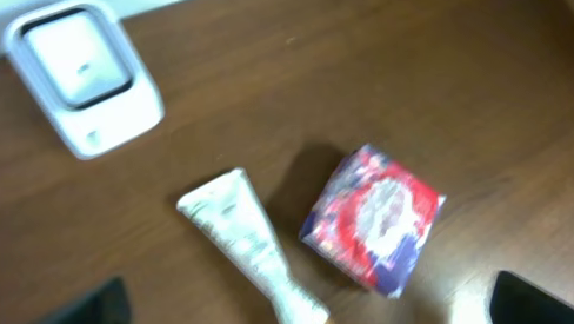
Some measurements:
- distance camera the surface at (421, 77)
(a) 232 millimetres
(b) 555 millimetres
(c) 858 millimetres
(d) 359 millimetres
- (b) 555 millimetres
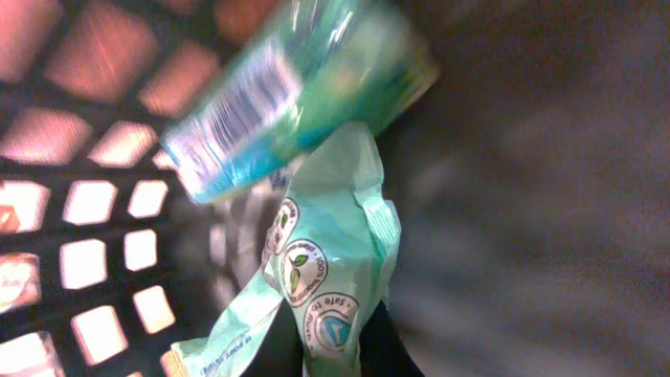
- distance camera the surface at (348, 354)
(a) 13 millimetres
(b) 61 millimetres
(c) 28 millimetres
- (b) 61 millimetres
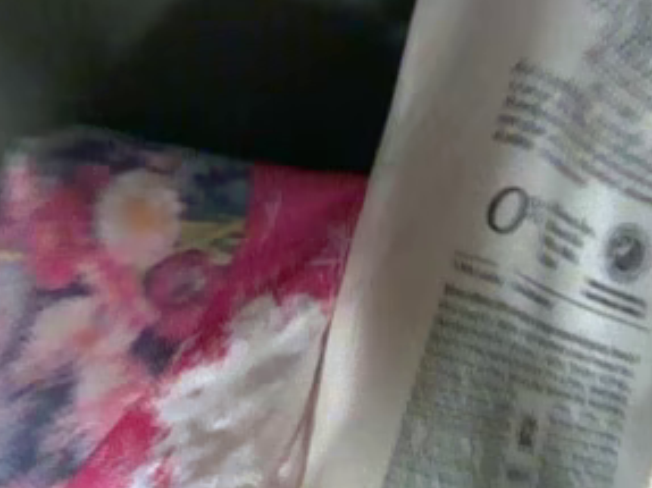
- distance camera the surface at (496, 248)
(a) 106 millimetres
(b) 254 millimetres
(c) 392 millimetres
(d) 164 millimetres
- (a) 106 millimetres
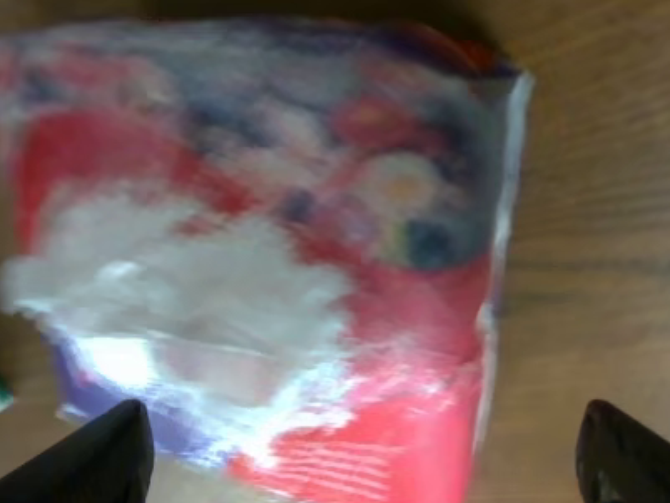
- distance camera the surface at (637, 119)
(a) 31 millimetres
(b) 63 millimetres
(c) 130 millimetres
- (c) 130 millimetres
